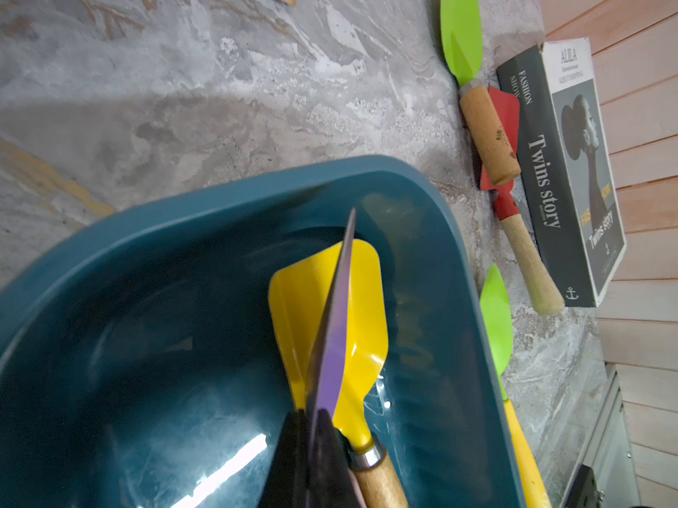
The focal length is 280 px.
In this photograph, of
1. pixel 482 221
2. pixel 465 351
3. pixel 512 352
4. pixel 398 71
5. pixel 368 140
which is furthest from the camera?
pixel 512 352

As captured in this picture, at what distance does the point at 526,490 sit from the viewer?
0.25m

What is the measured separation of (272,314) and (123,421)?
2.67 inches

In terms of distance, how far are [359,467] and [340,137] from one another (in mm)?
176

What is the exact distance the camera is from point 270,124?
0.492ft

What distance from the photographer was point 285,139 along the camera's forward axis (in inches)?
6.11

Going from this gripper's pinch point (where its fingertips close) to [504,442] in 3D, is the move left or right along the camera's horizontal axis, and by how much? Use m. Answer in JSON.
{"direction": "right", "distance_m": 0.089}

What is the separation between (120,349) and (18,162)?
70 millimetres

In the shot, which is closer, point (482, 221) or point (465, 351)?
point (465, 351)

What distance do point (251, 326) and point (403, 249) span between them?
0.270 ft

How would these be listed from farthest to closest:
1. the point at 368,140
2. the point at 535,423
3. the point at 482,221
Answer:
1. the point at 535,423
2. the point at 482,221
3. the point at 368,140

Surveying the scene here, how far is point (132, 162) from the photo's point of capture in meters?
0.11

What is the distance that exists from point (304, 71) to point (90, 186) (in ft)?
0.41

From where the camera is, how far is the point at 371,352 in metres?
0.15

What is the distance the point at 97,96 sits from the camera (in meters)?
0.10

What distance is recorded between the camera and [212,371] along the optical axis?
0.12 metres

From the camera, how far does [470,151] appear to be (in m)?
0.29

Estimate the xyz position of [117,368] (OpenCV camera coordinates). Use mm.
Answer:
(-83, 40, 97)

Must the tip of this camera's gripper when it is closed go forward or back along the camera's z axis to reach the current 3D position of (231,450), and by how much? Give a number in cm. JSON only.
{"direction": "forward", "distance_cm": 2.8}

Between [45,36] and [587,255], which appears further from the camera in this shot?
[587,255]

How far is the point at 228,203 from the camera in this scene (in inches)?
2.75

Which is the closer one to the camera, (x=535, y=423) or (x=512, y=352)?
(x=512, y=352)

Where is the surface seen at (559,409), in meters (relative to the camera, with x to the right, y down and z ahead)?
(0.269, 0.181, 0.382)

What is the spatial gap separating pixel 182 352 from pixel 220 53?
13.2cm

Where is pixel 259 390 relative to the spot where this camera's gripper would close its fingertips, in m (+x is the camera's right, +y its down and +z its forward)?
(-0.027, 0.010, 0.039)

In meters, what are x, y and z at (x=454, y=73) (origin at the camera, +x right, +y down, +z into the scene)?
(0.101, -0.152, 0.272)

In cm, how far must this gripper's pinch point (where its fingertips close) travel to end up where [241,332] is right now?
5.3
